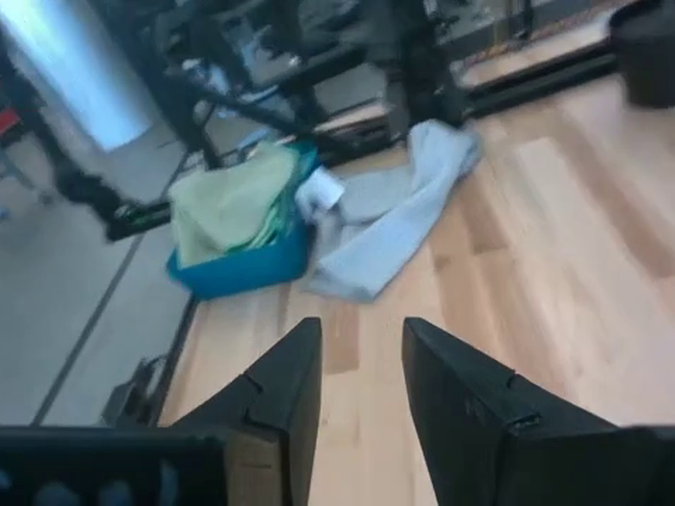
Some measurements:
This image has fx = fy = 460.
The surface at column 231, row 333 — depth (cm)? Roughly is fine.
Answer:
Approximately 55 centimetres.
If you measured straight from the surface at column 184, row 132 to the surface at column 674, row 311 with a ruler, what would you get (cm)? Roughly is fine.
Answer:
They're about 67 centimetres apart.
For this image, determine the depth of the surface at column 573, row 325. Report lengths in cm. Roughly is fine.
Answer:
The camera is 39 centimetres from the surface at column 573, row 325.
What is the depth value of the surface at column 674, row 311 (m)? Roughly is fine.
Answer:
The camera is 0.37 metres from the surface at column 674, row 311.
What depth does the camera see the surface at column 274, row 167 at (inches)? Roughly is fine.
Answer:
Its depth is about 24 inches.
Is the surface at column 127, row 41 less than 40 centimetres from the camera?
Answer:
nope
